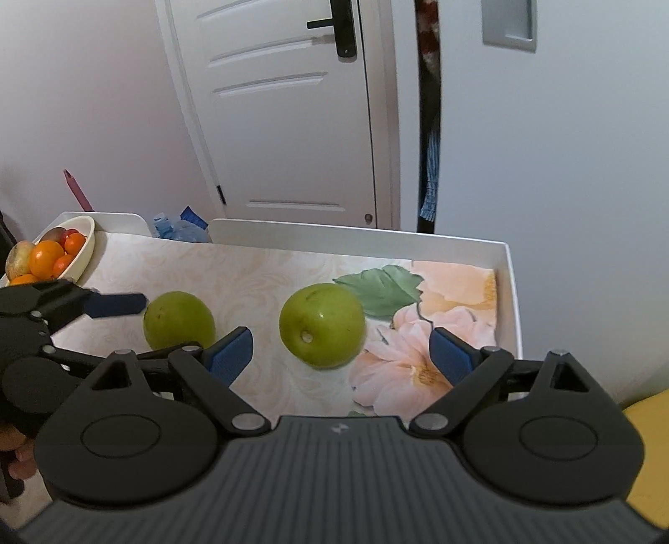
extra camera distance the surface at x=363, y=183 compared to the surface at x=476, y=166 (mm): 959
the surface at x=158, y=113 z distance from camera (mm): 1032
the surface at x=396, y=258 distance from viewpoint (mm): 251
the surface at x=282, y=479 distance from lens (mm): 41
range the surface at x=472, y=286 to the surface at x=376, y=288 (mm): 75
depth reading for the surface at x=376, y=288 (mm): 243
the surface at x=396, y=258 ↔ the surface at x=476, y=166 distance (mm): 113
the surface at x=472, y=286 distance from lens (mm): 223
